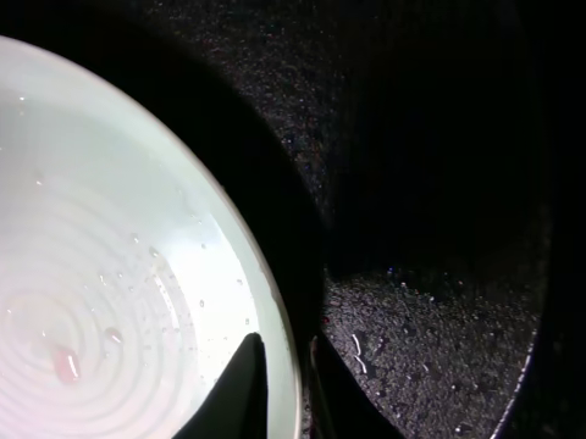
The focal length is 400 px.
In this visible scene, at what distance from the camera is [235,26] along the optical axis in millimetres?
99

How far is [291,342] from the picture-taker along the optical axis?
4.41 inches

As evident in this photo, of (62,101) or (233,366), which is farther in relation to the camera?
(62,101)

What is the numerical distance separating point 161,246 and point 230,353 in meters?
0.036

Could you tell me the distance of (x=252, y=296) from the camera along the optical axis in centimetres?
10.8

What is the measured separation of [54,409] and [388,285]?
12.2 centimetres

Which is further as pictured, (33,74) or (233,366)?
(33,74)

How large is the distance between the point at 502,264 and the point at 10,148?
139mm

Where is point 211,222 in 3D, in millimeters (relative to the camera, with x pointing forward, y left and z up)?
(105, 22, -1)

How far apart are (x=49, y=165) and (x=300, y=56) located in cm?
7.6

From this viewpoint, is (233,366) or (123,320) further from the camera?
(123,320)

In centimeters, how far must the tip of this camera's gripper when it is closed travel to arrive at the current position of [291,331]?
2.0

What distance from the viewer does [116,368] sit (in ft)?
0.406

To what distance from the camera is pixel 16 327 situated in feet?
0.417

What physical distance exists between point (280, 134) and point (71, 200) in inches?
2.47

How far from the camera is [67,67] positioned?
0.320ft

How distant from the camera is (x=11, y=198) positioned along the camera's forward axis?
4.49 inches

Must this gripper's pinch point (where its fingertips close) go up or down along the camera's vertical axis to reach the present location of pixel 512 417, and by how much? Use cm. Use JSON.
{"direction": "down", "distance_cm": 2.1}

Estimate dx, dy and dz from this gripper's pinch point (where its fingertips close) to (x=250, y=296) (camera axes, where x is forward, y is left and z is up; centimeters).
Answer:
(1.4, 0.7, 1.3)

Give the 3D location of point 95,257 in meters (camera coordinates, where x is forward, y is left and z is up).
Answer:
(0.114, 0.058, -0.011)

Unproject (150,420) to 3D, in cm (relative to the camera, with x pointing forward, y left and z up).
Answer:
(12.7, 4.6, -6.6)

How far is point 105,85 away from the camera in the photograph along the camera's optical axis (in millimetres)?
98

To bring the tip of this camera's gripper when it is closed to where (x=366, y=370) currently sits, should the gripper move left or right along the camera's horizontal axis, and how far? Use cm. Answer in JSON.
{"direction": "right", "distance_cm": 2.6}

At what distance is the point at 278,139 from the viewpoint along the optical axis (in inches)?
4.15
